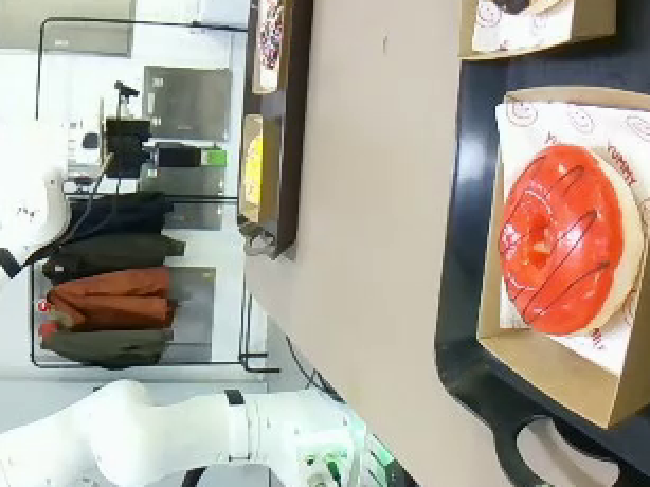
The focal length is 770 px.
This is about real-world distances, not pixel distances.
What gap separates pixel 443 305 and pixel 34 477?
30.35 inches

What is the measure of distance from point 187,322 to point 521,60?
4.136 metres

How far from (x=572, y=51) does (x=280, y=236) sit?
604 mm

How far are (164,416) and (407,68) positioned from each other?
0.655 m

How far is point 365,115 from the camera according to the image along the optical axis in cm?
74.9

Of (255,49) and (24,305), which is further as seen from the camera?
(24,305)

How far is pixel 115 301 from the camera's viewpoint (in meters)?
4.101

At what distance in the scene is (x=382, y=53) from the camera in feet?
2.318

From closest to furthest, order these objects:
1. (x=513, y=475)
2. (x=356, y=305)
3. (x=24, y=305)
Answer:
1. (x=513, y=475)
2. (x=356, y=305)
3. (x=24, y=305)

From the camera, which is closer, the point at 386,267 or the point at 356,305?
the point at 386,267

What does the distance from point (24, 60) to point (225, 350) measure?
2.060m

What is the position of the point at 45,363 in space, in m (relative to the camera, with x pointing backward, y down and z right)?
(-4.229, 0.683, -1.625)

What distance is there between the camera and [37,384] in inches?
166.67

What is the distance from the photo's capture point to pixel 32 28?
3974 millimetres

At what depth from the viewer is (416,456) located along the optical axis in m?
0.604

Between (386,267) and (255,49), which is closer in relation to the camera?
(386,267)

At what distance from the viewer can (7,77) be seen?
3974mm

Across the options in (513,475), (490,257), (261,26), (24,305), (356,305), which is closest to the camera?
(513,475)

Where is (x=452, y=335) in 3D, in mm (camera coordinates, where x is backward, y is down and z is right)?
(-504, 61, 85)

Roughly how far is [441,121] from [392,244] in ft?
0.430

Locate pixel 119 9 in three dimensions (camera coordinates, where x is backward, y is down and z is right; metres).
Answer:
(-4.090, -1.329, -1.141)

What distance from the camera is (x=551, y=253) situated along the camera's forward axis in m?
0.363

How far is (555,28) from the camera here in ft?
1.285
